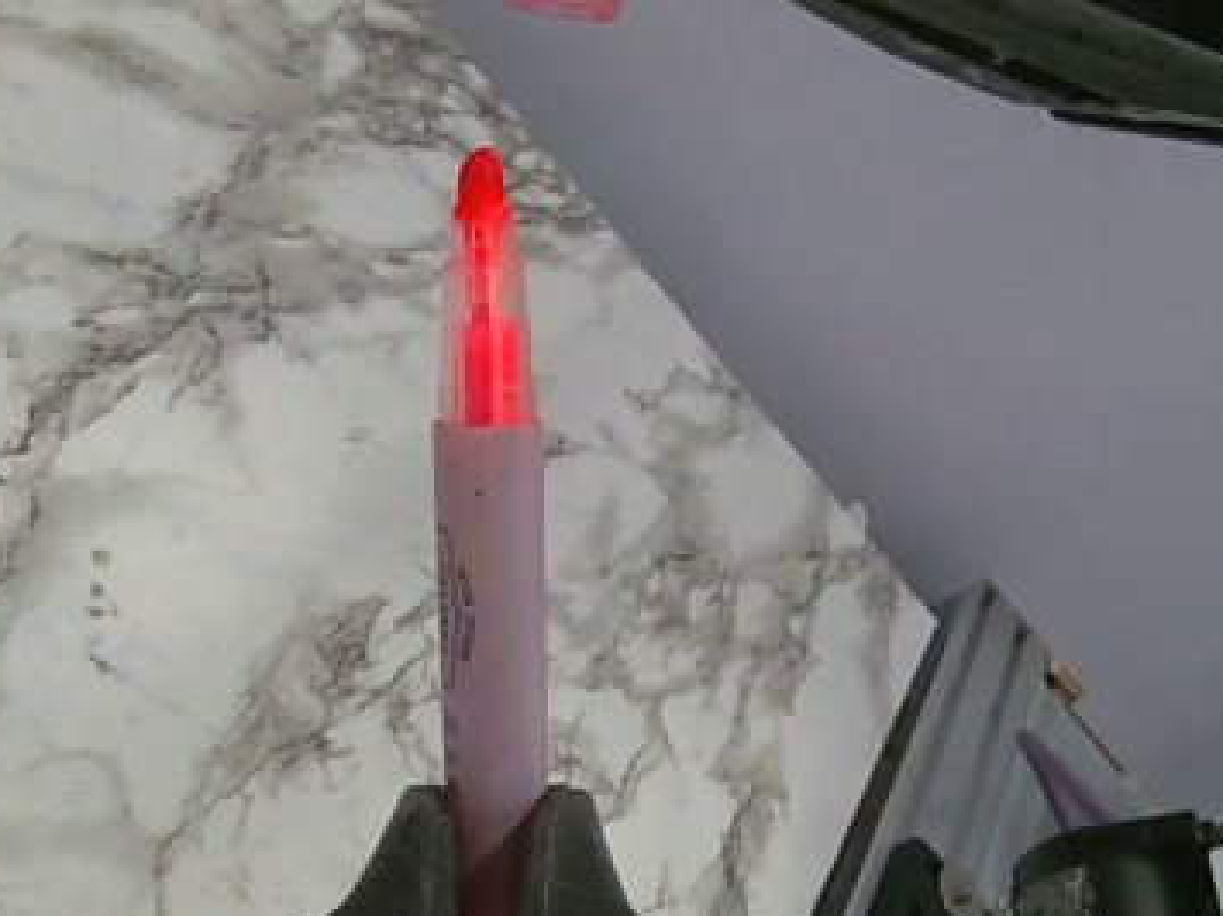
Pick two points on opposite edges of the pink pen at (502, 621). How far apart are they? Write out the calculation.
Actual span ≈ 1.0 cm
Opposite edges: (443, 624), (546, 620)
Apparent span = √((546 − 443)² + (624 − 620)²) = 103 px
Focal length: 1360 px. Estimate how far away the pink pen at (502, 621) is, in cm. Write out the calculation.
Depth = focal length × actual span / apparent span = 1360 × 1.0 / 103 = 13.2 cm
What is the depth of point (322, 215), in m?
0.54
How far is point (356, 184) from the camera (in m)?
0.56
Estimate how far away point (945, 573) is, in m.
0.76
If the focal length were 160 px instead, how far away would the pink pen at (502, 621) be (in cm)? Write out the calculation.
Depth = focal length × actual span / apparent span = 160 × 1.0 / 103 = 1.6 cm
